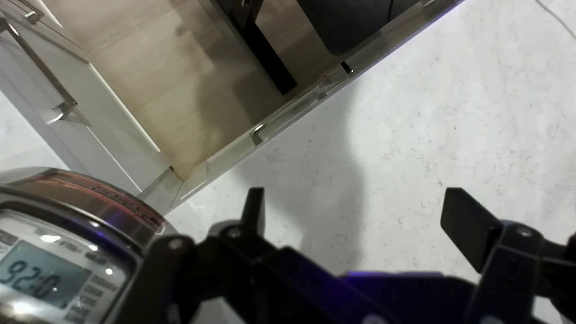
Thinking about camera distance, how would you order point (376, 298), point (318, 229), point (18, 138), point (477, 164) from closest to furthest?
point (376, 298), point (18, 138), point (318, 229), point (477, 164)

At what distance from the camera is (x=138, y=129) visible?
3.635 ft

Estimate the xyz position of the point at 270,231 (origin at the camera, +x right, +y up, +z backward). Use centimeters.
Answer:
(-2.4, -8.2, -39.4)

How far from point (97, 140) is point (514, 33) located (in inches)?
26.01

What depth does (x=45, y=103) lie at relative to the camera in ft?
1.477

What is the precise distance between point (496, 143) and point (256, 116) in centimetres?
98.1

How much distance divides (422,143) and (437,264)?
6.76 inches

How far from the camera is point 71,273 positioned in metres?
0.191

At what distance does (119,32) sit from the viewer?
1.200 metres

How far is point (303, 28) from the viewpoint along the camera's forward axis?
1.333m

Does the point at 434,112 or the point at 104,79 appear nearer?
the point at 434,112

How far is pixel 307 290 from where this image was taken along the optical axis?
8.1 centimetres

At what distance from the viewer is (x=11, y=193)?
0.203m

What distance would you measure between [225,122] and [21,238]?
114.7 centimetres

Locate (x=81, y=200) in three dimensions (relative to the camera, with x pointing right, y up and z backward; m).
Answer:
(-0.149, -0.026, -0.235)

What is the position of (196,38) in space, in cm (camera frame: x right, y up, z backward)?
(-36.2, 47.8, -127.2)

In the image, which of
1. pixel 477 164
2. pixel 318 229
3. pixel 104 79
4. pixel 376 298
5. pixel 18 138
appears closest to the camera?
pixel 376 298

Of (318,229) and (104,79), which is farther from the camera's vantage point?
(104,79)

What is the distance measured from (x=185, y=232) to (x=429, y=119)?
33.8 cm

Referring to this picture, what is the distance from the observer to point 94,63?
1.183 metres

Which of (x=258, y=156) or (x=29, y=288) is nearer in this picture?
(x=29, y=288)

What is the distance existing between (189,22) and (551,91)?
1.173 m

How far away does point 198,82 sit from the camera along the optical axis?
1.284 meters
